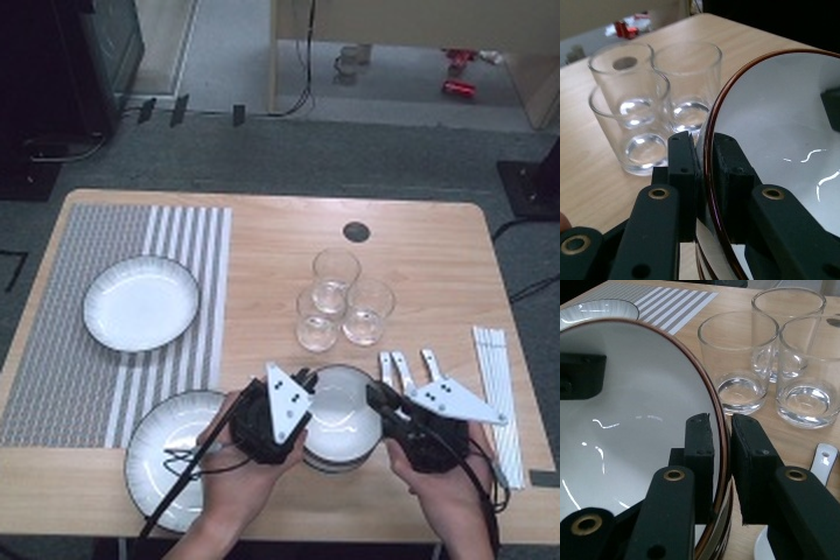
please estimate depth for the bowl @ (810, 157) 13.8cm
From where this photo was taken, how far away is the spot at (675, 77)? 23.4cm
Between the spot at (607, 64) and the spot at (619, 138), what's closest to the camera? the spot at (619, 138)
